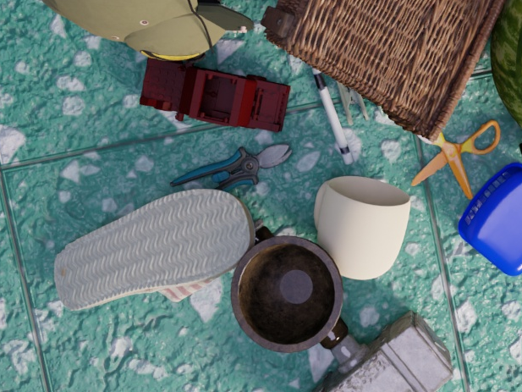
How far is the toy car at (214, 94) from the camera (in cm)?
89.2
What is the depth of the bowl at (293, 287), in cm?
84.5
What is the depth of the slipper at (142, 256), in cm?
89.6
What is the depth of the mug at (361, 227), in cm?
88.6
